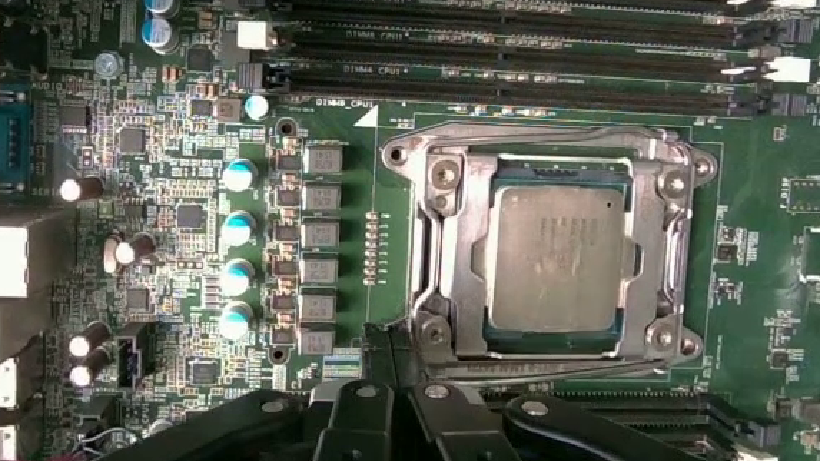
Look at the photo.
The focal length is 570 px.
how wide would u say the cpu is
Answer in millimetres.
41 mm.

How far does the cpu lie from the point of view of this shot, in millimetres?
166 mm.

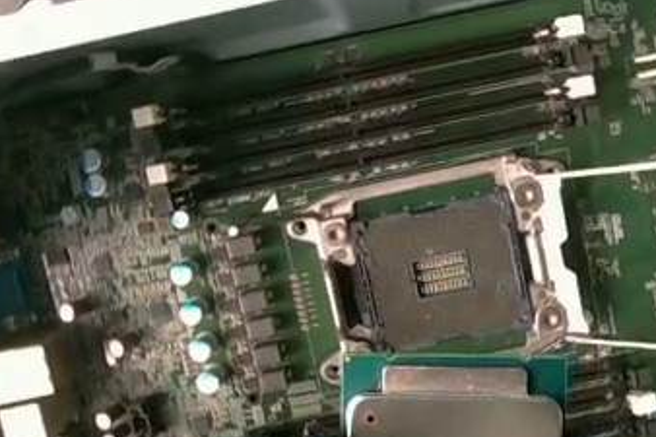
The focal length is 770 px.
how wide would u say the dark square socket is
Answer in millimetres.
61 mm.

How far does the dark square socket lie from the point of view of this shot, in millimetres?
284 mm.

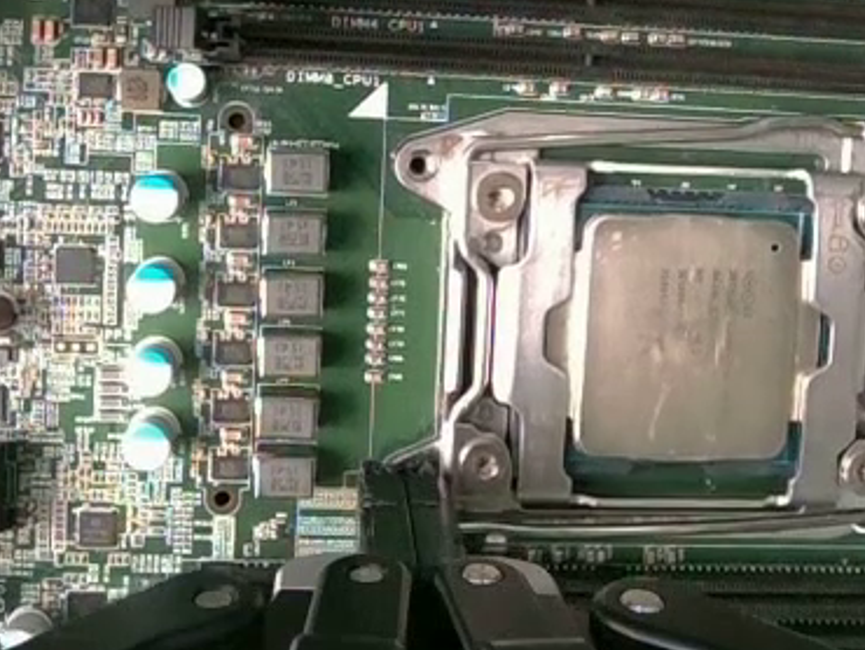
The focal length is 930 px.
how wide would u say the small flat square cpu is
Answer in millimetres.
41 mm.

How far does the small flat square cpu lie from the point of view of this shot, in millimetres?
161 mm.

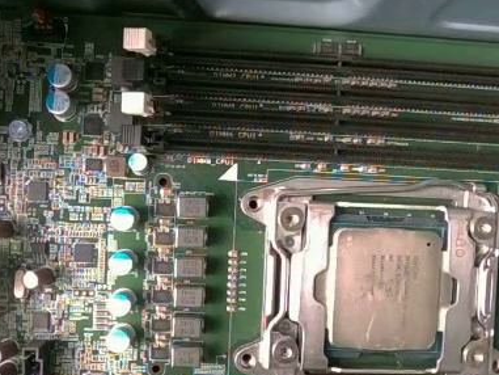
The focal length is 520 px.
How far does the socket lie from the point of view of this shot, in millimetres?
184 mm.

